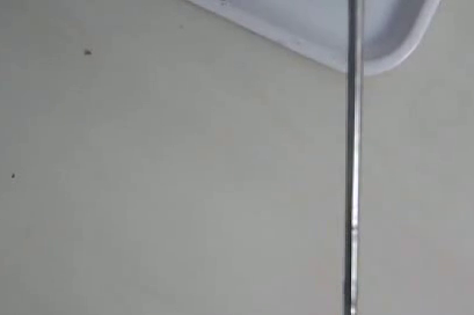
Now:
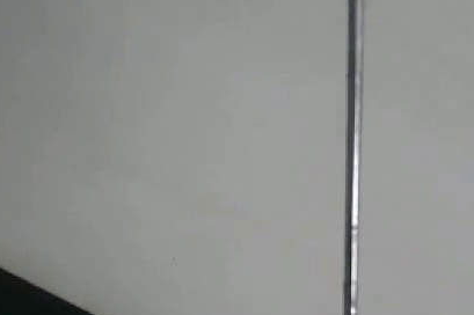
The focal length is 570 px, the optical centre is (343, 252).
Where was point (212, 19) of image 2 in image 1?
[233, 184]
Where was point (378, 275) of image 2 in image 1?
out of view
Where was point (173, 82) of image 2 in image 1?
[196, 227]
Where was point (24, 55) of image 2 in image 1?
[80, 196]
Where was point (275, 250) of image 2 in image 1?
out of view
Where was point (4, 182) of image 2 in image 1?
[43, 293]
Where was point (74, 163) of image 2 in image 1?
[106, 282]
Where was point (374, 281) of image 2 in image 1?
out of view
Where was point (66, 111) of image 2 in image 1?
[107, 241]
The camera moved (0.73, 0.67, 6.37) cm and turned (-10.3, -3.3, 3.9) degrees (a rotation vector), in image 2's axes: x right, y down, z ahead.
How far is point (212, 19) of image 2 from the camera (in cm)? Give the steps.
Same point in image 1: (233, 184)
Lens distortion: small
Without the rotation = (233, 184) rotated by (10.3, 3.3, -3.9) degrees = (255, 85)
Parallax in y = 85 − 19 = 66 px
Pixels from centre = 85 − 252 = -167 px
Depth = (focal length × move down − pixels from centre × move ahead) / parallax = (570 × 0.67 − (-167) × 6.37) / 66 = (381.9 − (-1063.79)) / 66 = 1445.69 / 66 = 21.9 cm
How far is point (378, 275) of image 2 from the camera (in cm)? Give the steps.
Same point in image 1: out of view, so can't triangulate
Estimated depth ≈ 24.9 cm
